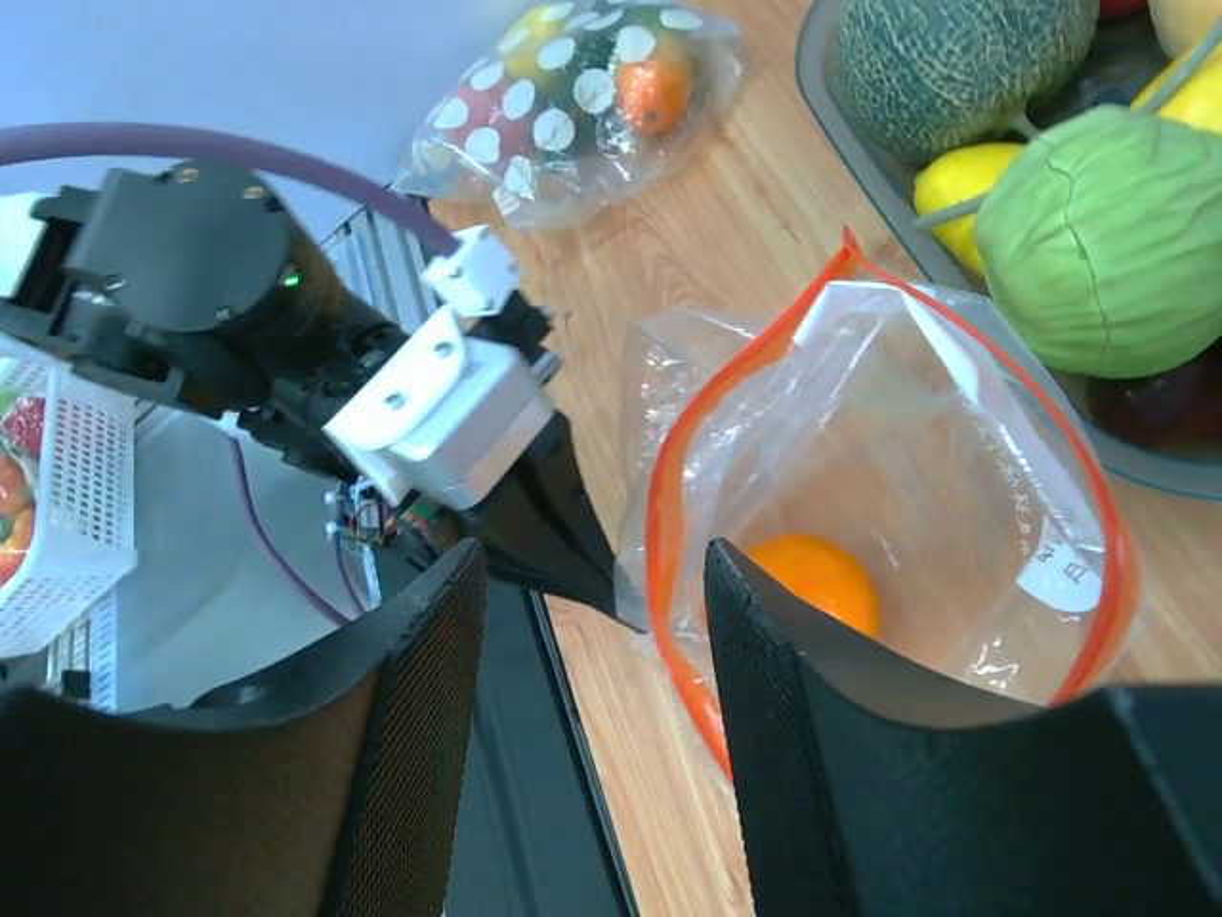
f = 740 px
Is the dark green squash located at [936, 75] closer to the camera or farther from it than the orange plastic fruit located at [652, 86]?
Closer

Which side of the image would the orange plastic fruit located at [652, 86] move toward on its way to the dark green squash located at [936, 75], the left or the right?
Right

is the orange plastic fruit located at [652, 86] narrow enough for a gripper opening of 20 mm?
No

